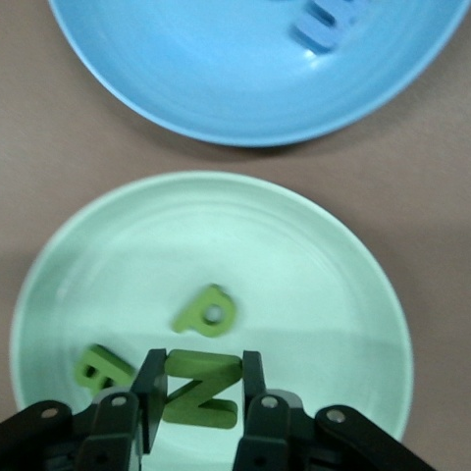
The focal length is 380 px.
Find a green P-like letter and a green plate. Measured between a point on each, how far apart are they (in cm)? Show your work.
Green P-like letter: pixel (210, 313), depth: about 19.9 cm
Green plate: pixel (110, 284), depth: about 20.4 cm
Offset in the image plane: about 5.6 cm
Depth offset = 20.4 - 19.9 = 0.5 cm
Distance = sqrt(offset in the image plane^2 + depth offset^2) = sqrt(5.6^2 + 0.5^2) = 5.6 cm
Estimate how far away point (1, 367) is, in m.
0.224
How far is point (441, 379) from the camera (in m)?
0.201
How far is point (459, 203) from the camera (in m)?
0.189
